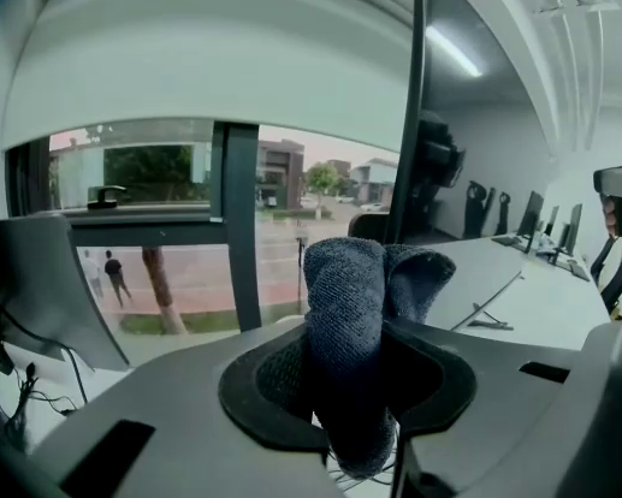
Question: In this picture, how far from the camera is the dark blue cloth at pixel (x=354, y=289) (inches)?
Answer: 3.3

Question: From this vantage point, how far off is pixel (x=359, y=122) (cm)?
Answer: 44.7

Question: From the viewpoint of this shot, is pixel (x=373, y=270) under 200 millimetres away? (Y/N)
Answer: Y.

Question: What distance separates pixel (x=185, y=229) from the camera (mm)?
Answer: 462

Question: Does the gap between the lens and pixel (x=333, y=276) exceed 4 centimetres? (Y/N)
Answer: Y.

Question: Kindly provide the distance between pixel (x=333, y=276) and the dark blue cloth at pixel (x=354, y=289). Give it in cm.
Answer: 1.2

